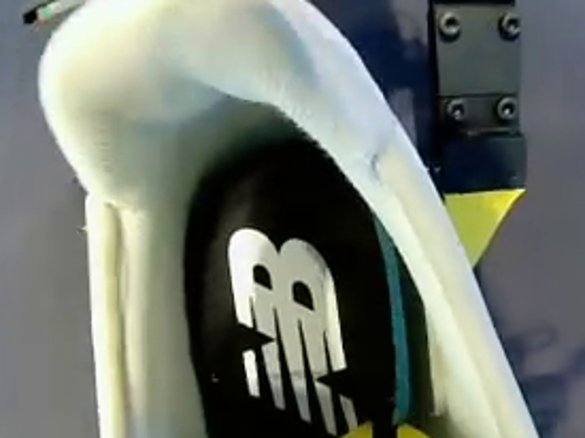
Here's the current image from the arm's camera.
**Question:** What distance is the black insole near (x=290, y=339) from the camera at?
[A] 0.045 m
[B] 0.110 m
[C] 0.028 m
[D] 0.070 m
**Answer:** B

**Question:** closer one? the point at (x=245, y=5) / the point at (x=139, y=139)
[A] the point at (x=245, y=5)
[B] the point at (x=139, y=139)
**Answer:** A

**Question:** Compared with the point at (x=356, y=41), is the point at (x=537, y=317) farther from the camera?
[A] No
[B] Yes
**Answer:** A

**Question:** The point at (x=575, y=349) nearer to the lens than the point at (x=154, y=426)?
[A] Yes
[B] No
**Answer:** B

